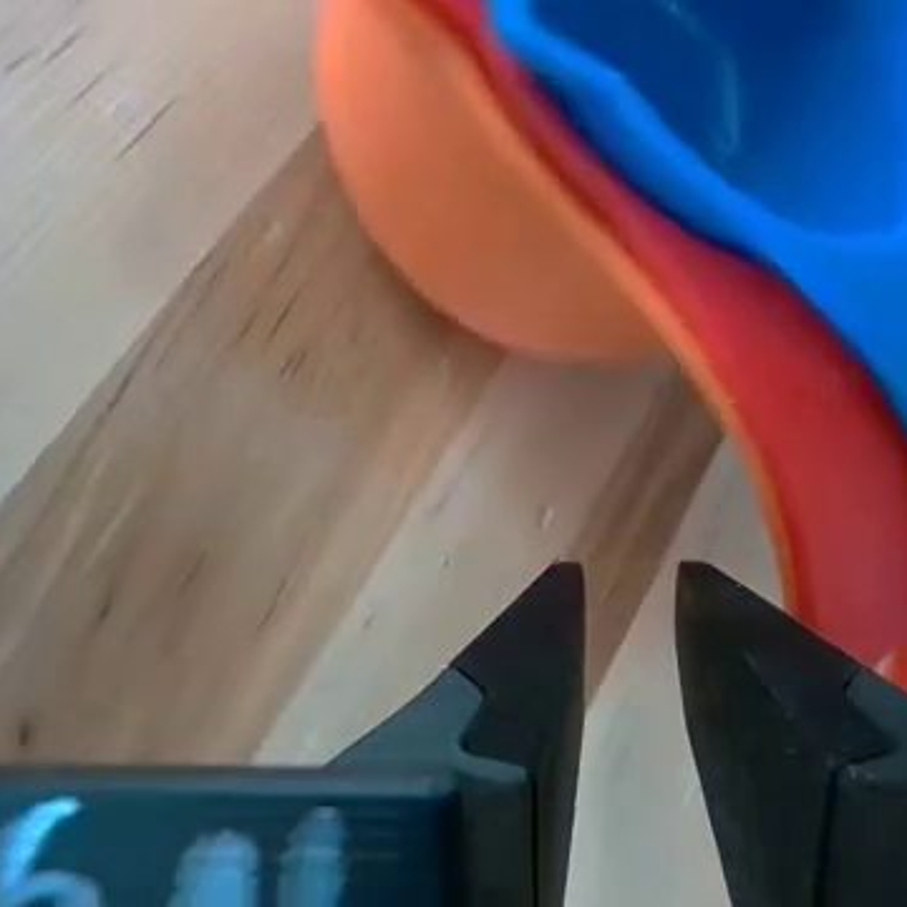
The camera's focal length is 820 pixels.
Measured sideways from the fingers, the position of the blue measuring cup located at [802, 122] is 0.02 meters to the right.
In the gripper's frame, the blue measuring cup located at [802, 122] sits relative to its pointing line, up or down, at 0.06 meters up.
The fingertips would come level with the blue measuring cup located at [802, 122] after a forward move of 0.03 meters.
